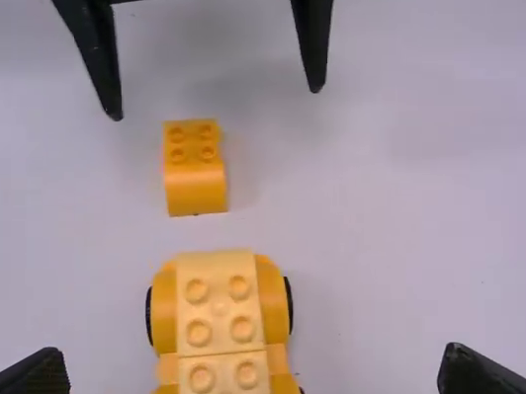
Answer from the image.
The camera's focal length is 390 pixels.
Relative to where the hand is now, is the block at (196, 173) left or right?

left

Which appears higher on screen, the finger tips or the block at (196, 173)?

the block at (196, 173)

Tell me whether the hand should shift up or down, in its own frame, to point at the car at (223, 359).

down

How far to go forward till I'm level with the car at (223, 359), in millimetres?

approx. 32 millimetres

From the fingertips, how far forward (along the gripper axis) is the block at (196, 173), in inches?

approx. 4.8 inches

